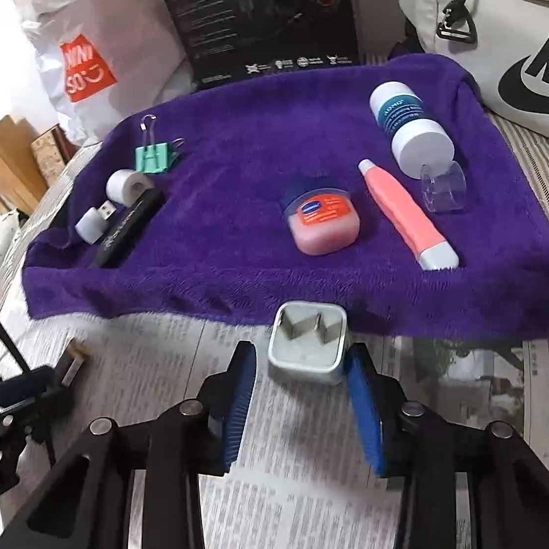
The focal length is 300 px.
**If I push the pink tube @ (432, 252) from its right side, will it move away from the centre or toward the centre of the photo?
[A] away from the centre
[B] toward the centre**
[B]

**Someone told to hand over the right one of the pink tube @ (432, 252) and the small pink jar @ (320, 212), as seen in this photo, gives the pink tube @ (432, 252). Was that wrong?
[A] yes
[B] no**
[B]

**If a pointer landed on the white-capped blue bottle @ (421, 143) when it was meant for the small pink jar @ (320, 212), which direction would correct it, left or right?
[A] right
[B] left**
[B]

